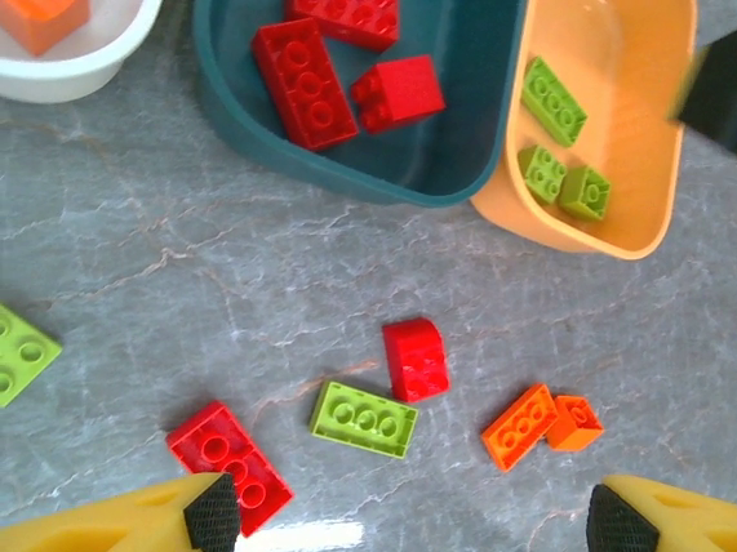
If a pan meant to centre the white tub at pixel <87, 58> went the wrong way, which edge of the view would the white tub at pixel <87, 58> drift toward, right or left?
left
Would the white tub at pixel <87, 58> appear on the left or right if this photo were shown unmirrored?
left
